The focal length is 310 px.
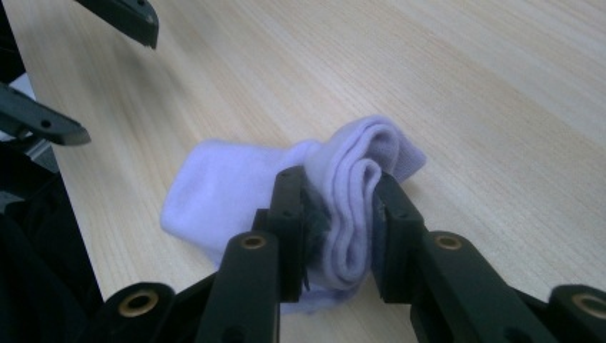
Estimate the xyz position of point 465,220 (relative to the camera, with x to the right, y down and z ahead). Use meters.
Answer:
(0.058, 0.018, 0.111)

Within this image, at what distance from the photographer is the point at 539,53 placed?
0.404 feet

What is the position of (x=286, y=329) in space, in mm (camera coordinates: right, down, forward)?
(-6, 57, 112)

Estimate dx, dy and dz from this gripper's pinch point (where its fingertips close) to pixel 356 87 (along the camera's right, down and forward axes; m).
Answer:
(0.016, -0.044, 0.028)

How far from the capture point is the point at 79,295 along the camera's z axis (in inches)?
9.85

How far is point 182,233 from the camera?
0.10 m

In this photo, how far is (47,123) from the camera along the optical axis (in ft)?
0.39

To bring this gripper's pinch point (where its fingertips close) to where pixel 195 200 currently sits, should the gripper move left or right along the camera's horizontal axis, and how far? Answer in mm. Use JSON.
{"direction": "left", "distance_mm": 42}

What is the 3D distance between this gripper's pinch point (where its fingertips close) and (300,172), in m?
0.03

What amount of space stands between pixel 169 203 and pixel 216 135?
60 mm

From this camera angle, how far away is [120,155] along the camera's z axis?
0.544 feet

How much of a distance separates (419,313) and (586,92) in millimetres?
109

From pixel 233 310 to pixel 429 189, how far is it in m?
0.09

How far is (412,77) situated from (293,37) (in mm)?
65

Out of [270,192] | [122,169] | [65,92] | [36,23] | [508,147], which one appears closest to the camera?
[270,192]

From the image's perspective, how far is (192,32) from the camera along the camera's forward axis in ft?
0.60

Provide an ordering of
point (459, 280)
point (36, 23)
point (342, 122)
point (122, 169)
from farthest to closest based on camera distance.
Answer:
point (36, 23) > point (122, 169) > point (342, 122) > point (459, 280)

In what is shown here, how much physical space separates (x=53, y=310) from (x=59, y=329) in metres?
0.02

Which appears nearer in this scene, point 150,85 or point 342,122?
point 342,122

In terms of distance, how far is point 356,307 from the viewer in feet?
0.36

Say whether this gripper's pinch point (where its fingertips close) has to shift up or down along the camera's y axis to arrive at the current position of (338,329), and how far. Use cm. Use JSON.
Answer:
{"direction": "down", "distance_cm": 5.0}

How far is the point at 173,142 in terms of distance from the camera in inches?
6.25

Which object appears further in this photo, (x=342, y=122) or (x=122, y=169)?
(x=122, y=169)

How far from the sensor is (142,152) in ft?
0.53

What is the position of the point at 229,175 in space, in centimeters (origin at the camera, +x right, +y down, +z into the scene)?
(-2.3, 0.1, 9.7)

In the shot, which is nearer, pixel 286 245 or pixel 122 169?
pixel 286 245

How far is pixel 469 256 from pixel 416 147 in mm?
59
